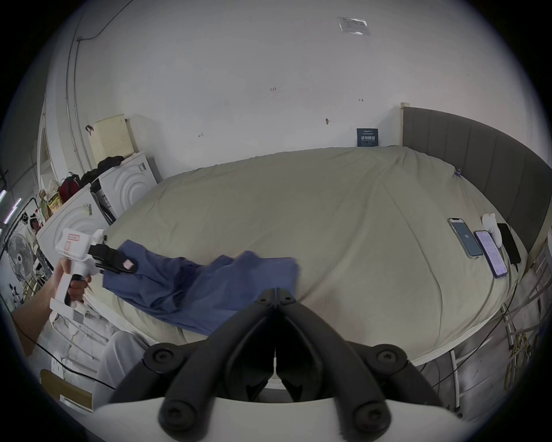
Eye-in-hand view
Input: Measure how far the point at (176,178) and the point at (335,290) are from each other. (in cm) Roughly is fine. Write numbers in words.
Output: One hundred twenty-nine centimetres.
Input: How far does the camera sit from the point at (345,233)? (in cm) Roughly is fine. Write numbers in words.
Output: Thirty-five centimetres.
Input: distance camera the point at (314,173)
(in cm) Roughly is fine. Write numbers in words.
Output: Sixty-four centimetres.
Input: Find the depth of the point at (176,178). (in cm) Roughly is fine. Write numbers in words.
Output: One hundred nine centimetres.
Input: Need depth of the point at (336,86) from the camera. (in cm) Roughly is fine. Write numbers in words.
Output: Eighty-three centimetres.
Input: Compute the depth of the point at (262,103) in camera coordinates. (in cm) Roughly is fine. Write numbers in words.
Output: Ninety-seven centimetres.
Input: Please tell me the depth of the point at (335,290) as seen from the camera. (in cm) Roughly is fine. Write numbers in words.
Output: Twenty-five centimetres.
Input: Estimate the distance from the camera to the point at (347,192). (in cm) Roughly is fine. Write numbers in words.
Output: Forty-eight centimetres.
